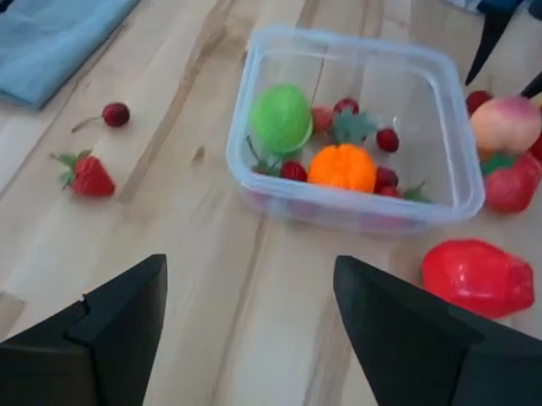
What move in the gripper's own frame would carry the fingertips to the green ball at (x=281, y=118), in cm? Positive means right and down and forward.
[3.9, -2.3, 20.2]
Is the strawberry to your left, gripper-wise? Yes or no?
Yes
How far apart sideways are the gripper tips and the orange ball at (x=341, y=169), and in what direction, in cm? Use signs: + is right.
8.2
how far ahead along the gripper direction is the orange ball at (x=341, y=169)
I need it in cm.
17.4
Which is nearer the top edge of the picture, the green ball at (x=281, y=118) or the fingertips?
The green ball at (x=281, y=118)
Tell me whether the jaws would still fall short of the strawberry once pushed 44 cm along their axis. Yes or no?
No
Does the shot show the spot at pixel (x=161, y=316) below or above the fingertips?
Below
